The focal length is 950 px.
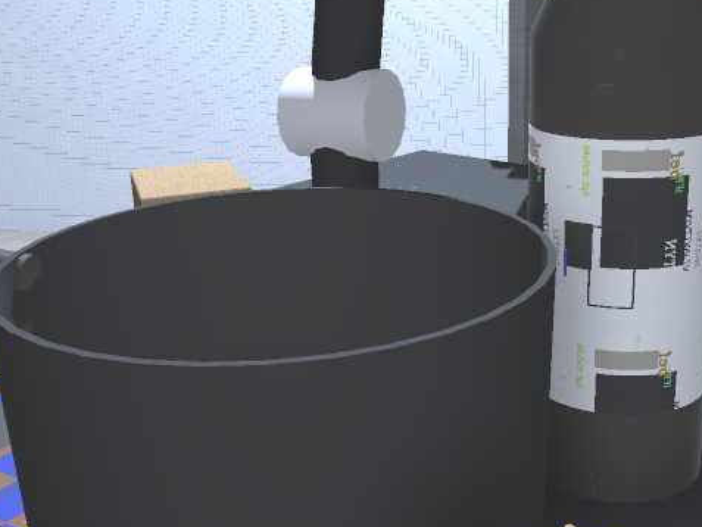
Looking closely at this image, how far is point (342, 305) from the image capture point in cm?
45.1

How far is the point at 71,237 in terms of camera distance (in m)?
0.388

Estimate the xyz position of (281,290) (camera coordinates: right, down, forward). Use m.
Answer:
(-0.033, 0.013, 0.451)

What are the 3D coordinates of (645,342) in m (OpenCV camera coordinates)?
(0.114, 0.030, 0.362)

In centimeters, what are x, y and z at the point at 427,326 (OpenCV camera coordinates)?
(3.5, 2.9, 43.5)

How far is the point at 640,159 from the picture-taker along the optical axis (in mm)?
340

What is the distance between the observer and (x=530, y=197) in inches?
15.05

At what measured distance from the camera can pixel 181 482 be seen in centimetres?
26.5

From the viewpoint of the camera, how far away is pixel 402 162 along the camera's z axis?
1.030 metres

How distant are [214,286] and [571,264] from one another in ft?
0.552

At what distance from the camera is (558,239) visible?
0.366m

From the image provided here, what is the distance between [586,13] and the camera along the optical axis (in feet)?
1.104

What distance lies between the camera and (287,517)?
0.266 metres
